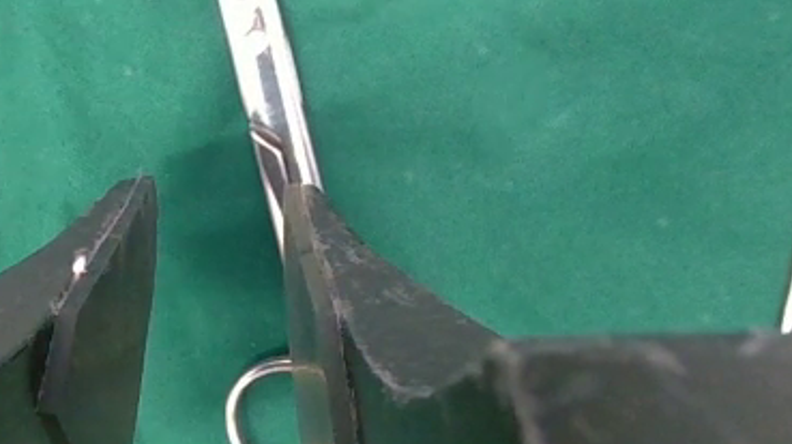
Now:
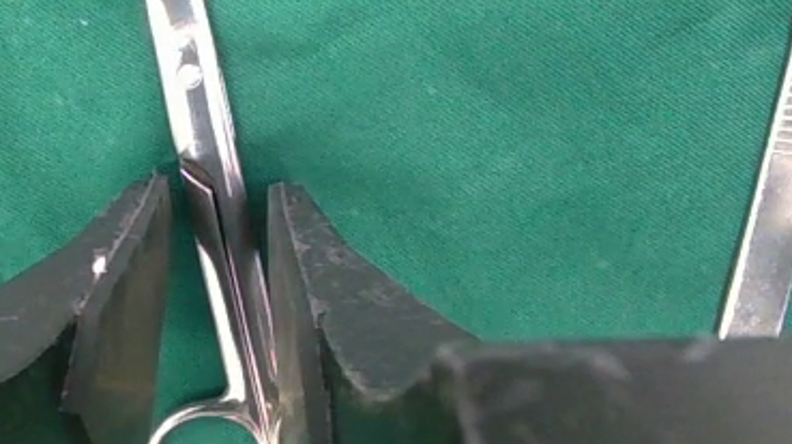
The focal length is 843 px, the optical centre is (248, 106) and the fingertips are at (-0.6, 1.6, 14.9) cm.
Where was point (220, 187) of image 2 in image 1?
[288, 148]
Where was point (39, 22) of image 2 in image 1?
out of view
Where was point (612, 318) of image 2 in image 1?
[677, 277]
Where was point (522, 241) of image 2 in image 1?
[579, 198]
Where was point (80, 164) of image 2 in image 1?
[149, 129]
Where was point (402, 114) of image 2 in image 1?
[454, 75]
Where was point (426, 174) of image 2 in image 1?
[479, 133]
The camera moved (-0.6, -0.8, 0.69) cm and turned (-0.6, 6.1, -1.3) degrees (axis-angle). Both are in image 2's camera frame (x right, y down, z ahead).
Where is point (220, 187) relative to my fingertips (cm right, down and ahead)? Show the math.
Same point in image 1: (288, 148)
Lens distortion: small
With the camera's turn undone = (288, 148) rotated by (0.6, -6.1, 1.3) degrees = (197, 139)
Disparity in y = 139 - 187 = -48 px
Pixels from centre = 139 - 106 = 33 px
Depth = (focal length * move down - pixels from centre * move ahead) / disparity = (843 * (-0.8) - 33 * 0.69) / (-48) = (-674.4 - 22.77) / (-48) = -697.17 / (-48) = 14.5 cm
Right of the camera = (x - centre x) * depth / focal length = (220 - 248) * 14.5 / 843 = -0.5 cm
Down from the camera = (y - centre y) * depth / focal length = (187 - 106) * 14.5 / 843 = 1.4 cm
Offset = (right, down, depth) - fingertips = (-0.5, 1.4, 14.5) - (-0.6, 1.6, 14.9) = (0.1, -0.2, -0.4) cm
If I closed now, would that point be between the fingertips? yes
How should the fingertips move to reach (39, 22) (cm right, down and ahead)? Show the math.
Same point in image 1: out of view, so can't triangulate
Estimated depth ≈ 14.6 cm
Right of the camera = (x - centre x) * depth / focal length = (39 - 248) * 14.6 / 843 = -3.6 cm
Down from the camera = (y - centre y) * depth / focal length = (22 - 106) * 14.6 / 843 = -1.5 cm
Offset = (right, down, depth) - fingertips = (-3.6, -1.5, 14.6) - (-0.6, 1.6, 14.9) = (-3.0, -3.1, -0.3) cm
If I closed now, would that point be between the fingertips? no
